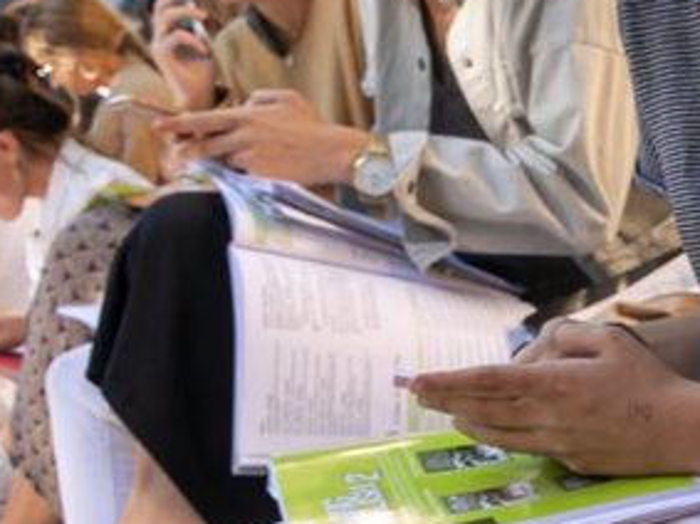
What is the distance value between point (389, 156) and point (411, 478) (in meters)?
0.71

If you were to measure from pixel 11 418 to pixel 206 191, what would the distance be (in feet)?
4.04

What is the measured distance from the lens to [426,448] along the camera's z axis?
1.21 metres

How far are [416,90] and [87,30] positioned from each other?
1784 millimetres

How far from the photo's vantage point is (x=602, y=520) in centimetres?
101

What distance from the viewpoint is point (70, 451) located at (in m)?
1.95

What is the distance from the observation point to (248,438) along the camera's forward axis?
4.83ft

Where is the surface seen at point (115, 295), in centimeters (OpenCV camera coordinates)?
(-29, 4, 168)

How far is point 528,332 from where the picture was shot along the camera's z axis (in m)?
1.76

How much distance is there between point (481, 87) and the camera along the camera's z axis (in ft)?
6.10

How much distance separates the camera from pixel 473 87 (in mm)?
1873

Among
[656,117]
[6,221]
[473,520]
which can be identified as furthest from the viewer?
[6,221]

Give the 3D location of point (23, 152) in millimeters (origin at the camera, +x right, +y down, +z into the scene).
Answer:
(-725, -244, 2973)

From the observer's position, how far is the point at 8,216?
307 centimetres

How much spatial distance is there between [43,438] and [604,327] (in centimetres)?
129

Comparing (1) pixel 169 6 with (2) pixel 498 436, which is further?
(1) pixel 169 6

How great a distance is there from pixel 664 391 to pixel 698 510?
0.31 feet

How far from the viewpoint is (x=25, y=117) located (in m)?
2.94

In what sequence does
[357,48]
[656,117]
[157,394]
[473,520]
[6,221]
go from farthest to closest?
[6,221], [357,48], [157,394], [656,117], [473,520]

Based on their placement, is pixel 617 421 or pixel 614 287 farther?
pixel 614 287

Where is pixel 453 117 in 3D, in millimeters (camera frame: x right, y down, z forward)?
(146, -206, 1948)

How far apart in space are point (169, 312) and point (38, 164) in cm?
149

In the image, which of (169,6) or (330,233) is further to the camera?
(169,6)
